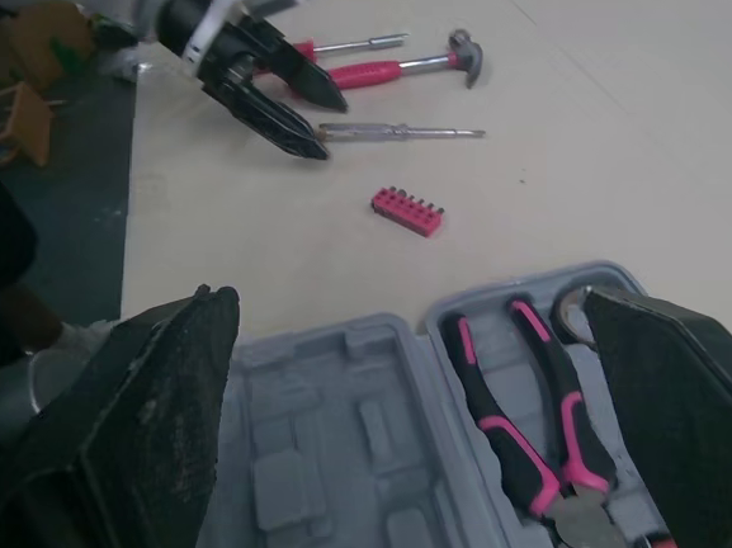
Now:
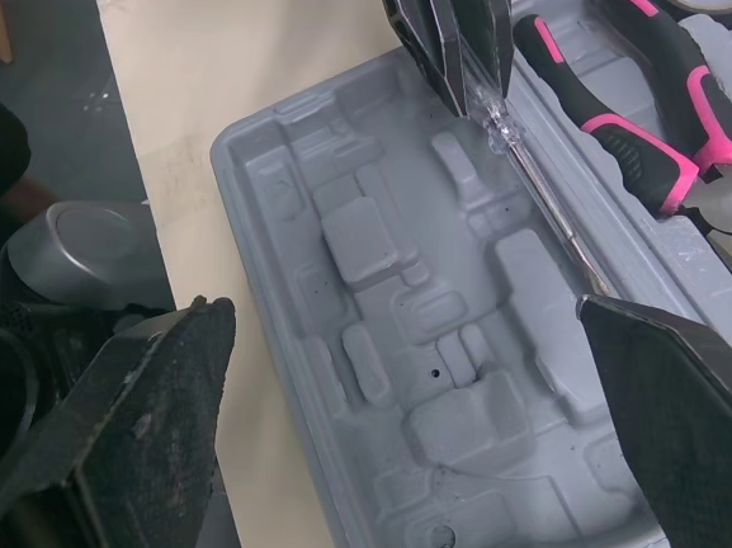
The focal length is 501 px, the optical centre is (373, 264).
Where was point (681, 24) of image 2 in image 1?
[567, 350]
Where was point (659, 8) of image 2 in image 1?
[552, 333]
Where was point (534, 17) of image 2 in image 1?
[460, 317]
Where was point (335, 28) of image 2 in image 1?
[314, 276]
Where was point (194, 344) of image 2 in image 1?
on the gripper
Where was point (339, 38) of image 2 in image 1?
[315, 286]
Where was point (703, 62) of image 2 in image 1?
[578, 388]
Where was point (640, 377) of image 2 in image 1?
on the gripper
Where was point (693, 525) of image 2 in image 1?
on the gripper
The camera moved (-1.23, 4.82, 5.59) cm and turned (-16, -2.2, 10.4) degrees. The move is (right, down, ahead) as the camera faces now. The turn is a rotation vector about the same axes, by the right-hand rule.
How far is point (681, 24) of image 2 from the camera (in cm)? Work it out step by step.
In image 1: (567, 350)
Lens distortion: small
With the camera's turn undone = (567, 350) rotated by (16, 2.2, -10.4) degrees = (589, 171)
Shift in y = 171 − 24 = 147 px
Pixels from centre = 171 − 264 = -93 px
Depth = (focal length × move down − pixels from centre × move ahead) ÷ shift = (501 × 4.82 − (-93) × 5.59) ÷ 147 = (2414.82 − (-519.87)) ÷ 147 = 2934.69 ÷ 147 = 20.0 cm
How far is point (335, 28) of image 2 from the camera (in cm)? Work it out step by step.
In image 1: (314, 276)
Lens distortion: small
With the camera's turn undone = (314, 276) rotated by (16, 2.2, -10.4) degrees = (322, 143)
Shift in y = 143 − 28 = 115 px
Pixels from centre = 143 − 264 = -121 px
Depth = (focal length × move down − pixels from centre × move ahead) ÷ shift = (501 × 4.82 − (-121) × 5.59) ÷ 115 = (2414.82 − (-676.39)) ÷ 115 = 3091.21 ÷ 115 = 26.9 cm
